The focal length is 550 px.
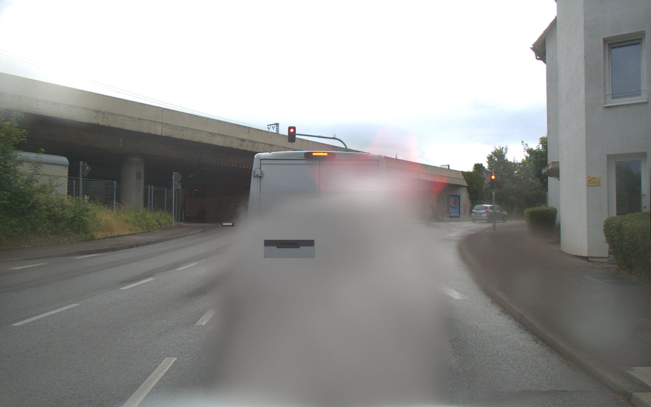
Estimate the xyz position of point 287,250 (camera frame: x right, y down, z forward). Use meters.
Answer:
(-0.62, 0.67, 7.72)

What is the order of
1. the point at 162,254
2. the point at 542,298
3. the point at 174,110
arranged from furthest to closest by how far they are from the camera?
the point at 174,110 → the point at 162,254 → the point at 542,298

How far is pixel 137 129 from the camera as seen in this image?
3437 cm

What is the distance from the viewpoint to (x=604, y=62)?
13428 mm

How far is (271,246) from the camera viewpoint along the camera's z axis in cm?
768

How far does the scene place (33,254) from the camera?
656 inches

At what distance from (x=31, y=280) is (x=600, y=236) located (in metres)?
12.9

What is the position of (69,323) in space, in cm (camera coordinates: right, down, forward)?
(-336, 151, 705)

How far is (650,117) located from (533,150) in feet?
74.0

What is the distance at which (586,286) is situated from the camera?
9104mm

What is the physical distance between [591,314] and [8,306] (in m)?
8.37

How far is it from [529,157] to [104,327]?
109 feet

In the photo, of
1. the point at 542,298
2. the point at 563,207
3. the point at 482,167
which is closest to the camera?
the point at 542,298

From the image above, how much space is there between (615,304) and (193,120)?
33.7m

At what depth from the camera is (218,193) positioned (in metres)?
74.5

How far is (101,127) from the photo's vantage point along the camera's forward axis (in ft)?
110

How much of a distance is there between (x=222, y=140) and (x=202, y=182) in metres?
22.1

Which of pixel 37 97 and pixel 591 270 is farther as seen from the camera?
pixel 37 97

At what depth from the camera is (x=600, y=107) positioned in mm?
13407

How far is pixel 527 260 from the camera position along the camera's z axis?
13.3 m

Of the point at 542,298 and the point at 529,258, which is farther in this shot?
the point at 529,258

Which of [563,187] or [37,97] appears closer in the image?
[563,187]

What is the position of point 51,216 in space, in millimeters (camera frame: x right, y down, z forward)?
(-10170, 552, 19893)
